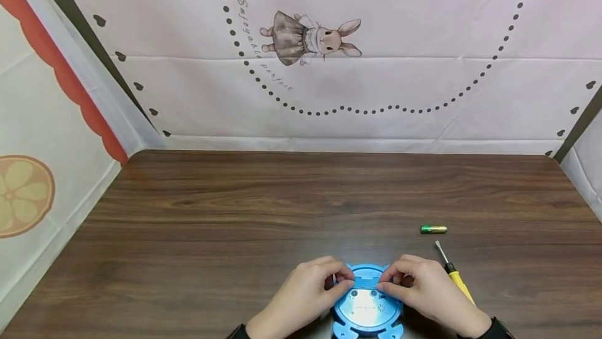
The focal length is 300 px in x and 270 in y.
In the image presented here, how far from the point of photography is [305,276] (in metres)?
0.391

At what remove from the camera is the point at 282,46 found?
0.542 metres

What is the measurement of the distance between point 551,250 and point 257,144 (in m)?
0.642

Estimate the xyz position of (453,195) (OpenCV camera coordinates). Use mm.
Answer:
(314, 60, 579)

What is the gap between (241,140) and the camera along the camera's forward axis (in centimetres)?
72.6

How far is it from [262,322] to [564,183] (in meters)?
0.673

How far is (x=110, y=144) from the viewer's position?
710mm

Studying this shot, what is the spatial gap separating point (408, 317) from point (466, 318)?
0.111 m

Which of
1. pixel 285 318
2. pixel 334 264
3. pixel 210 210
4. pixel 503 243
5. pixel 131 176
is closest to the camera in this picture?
pixel 285 318

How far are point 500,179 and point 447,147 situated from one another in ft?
0.454

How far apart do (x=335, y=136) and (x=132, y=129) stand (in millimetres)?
440

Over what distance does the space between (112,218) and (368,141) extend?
0.541 m

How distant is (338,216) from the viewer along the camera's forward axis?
576mm

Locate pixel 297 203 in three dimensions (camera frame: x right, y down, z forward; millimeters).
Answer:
(-6, 76, 611)

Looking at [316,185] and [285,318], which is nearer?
[285,318]

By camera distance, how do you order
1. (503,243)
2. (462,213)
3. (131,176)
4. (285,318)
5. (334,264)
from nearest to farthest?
(285,318) → (334,264) → (503,243) → (462,213) → (131,176)

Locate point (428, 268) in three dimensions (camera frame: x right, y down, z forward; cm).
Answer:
(17.1, 14.9, 38.2)

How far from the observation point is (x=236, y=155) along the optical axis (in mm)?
762

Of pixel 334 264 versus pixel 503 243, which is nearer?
pixel 334 264

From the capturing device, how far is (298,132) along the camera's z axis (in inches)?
26.90

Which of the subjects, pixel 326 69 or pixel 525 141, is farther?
pixel 525 141

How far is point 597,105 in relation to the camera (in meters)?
0.539

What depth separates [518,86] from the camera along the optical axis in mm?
549
